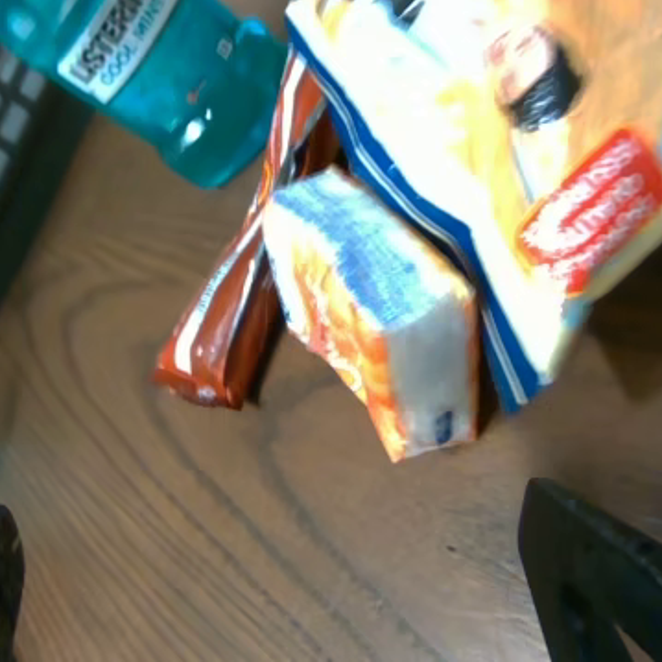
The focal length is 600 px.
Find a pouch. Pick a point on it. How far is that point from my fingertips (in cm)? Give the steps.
Where the fingertips would meet: at (251, 547), depth ≈ 9.5 cm
Pouch: at (378, 332), depth ≈ 12.5 cm
Forward = object depth − fingertip depth = 12.5 − 9.5 = 3.0 cm
Right of the fingertips ≈ 2.7 cm
Down from the fingertips ≈ -3.4 cm
Total distance = √(forward² + right² + down²) = √(3.0² + 2.7² + (-3.4)²) = 5.3 cm
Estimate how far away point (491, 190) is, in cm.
12.1
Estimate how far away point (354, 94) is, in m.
0.149
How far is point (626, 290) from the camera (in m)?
0.140
